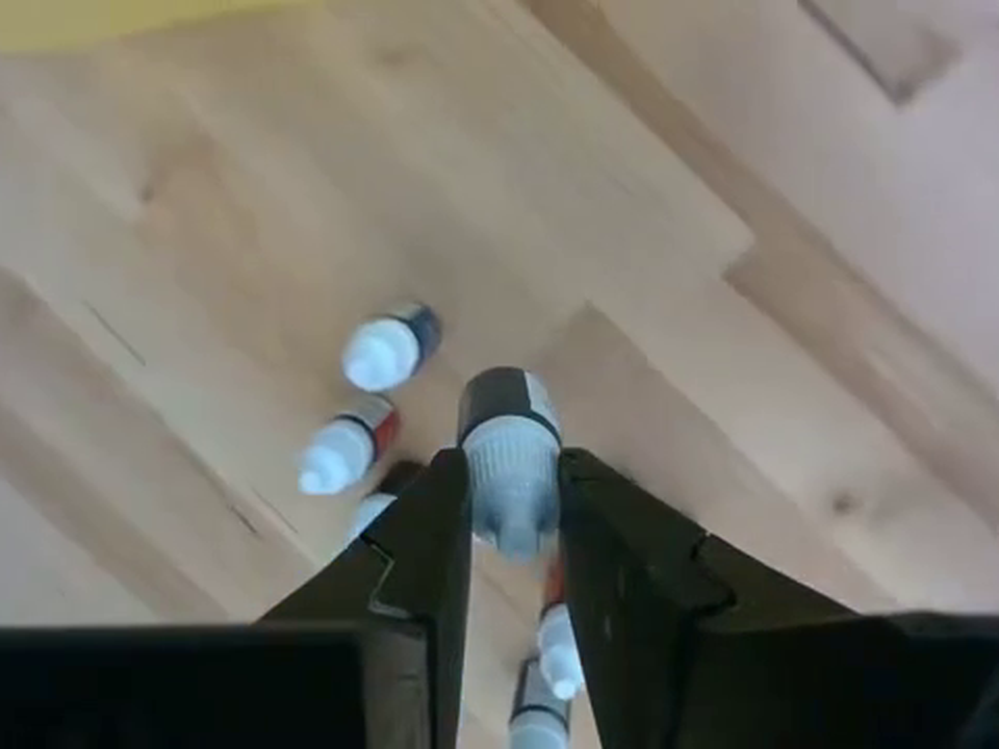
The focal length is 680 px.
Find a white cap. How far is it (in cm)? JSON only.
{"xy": [336, 458], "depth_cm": 18.2}
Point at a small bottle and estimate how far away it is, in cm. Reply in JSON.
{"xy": [396, 340], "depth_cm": 17.4}
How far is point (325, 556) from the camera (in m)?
0.238
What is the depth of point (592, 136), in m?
0.183
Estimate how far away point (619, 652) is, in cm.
8.0
